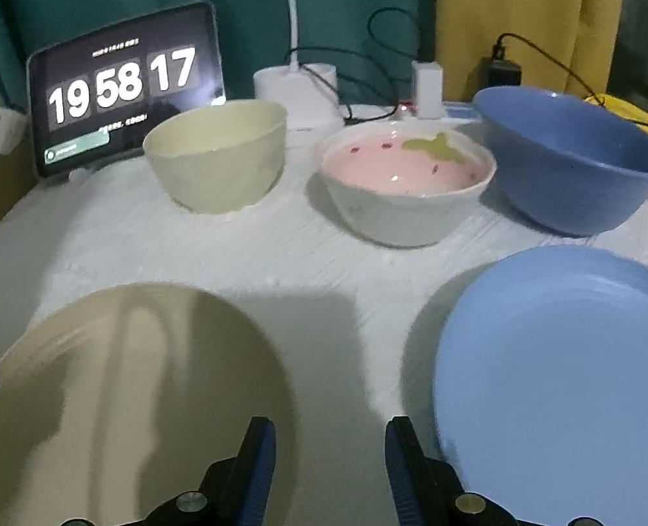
Operator: Which has more distance from the camera: the pink-lined bowl seen at <406, 184> or the spot at pixel <540, 425>? Answer in a sentence.
Robot: Between the spot at pixel <540, 425> and the pink-lined bowl seen at <406, 184>, the object deeper in the scene is the pink-lined bowl seen at <406, 184>.
Operator: Between the tablet clock seen at <127, 87> and the counter seen at <354, 301>, which is at greater depth? Answer in a sentence.
Robot: Depth comparison of the tablet clock seen at <127, 87> and the counter seen at <354, 301>: the farther is the tablet clock.
Operator: Okay, the big blue bowl seen at <572, 158> versus the blue plate seen at <595, 398>: which one's closer to the camera? Answer in a sentence.
Robot: When the big blue bowl seen at <572, 158> and the blue plate seen at <595, 398> are compared by distance to the camera, the closer is the blue plate.
Operator: Estimate depth: the cream bowl seen at <218, 155>. Answer in a sentence.
Robot: Relative to the camera, the cream bowl seen at <218, 155> sits at a depth of 26.5 cm.
